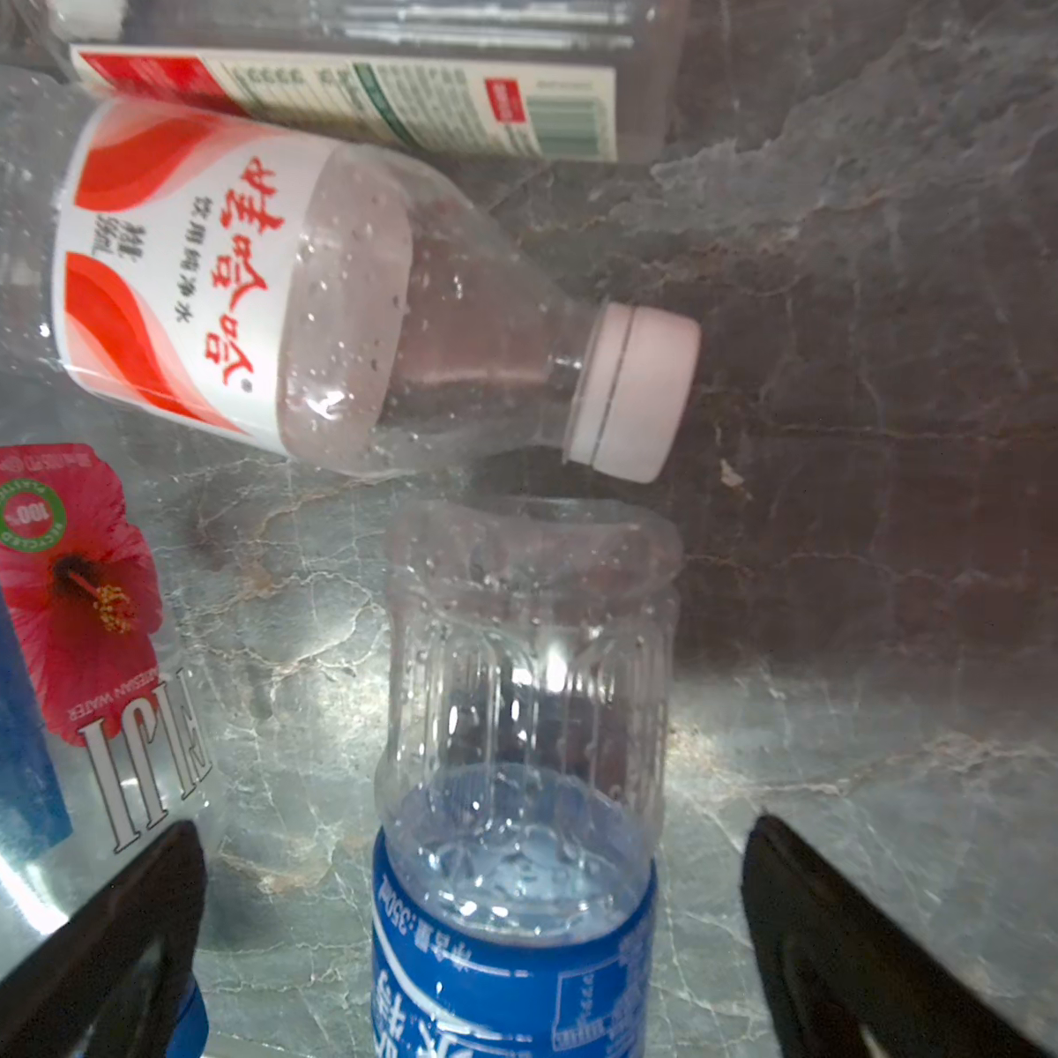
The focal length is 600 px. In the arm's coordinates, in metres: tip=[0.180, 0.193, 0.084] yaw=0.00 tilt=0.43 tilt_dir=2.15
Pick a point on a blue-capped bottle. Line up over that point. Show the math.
Blue-capped bottle: pixel (486, 890)
Spot straight below the gripper: (485, 786)
Offset right in the image ≈ 0.001 m
Offset up in the image ≈ -0.018 m
Image right, in the arm's axes = (cos(yaw), sin(yaw)) = (cos(0.00), sin(0.00)) = (1.000, 0.000)
Image up, in the arm's axes = (-sin(yaw), cos(yaw)) = (0.000, 1.000)
Move = offset right × image right + offset up × image up = 0.001 × (1.000, 0.000) + (-0.018) × (0.000, 1.000) = (0.001, -0.018) m
Goal = tip + move = (0.180, 0.193) + (0.001, -0.018) = (0.181, 0.175) m
Length of the move = √(0.001² + (-0.018)²) = 0.018 m
Lined up already (within 0.02 m)? 0.018 < 0.02, so yes
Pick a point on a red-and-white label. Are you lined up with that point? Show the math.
Red-and-white label: pixel (186, 185)
Spot straight below the gripper: (485, 786)
Offset right in the image ≈ -0.053 m
Offset up in the image ≈ 0.104 m
Image right, in the arm's axes = (cos(yaw), sin(yaw)) = (cos(0.00), sin(0.00)) = (1.000, 0.000)
Image up, in the arm's axes = (-sin(yaw), cos(yaw)) = (0.000, 1.000)
Move = offset right × image right + offset up × image up = -0.053 × (1.000, 0.000) + 0.104 × (0.000, 1.000) = (-0.053, 0.104) m
Goal = tip + move = (0.180, 0.193) + (-0.053, 0.104) = (0.127, 0.297) m
Length of the move = √((-0.053)² + 0.104²) = 0.117 m
Lined up (within 0.02 m)? 0.117 ≥ 0.02, so no
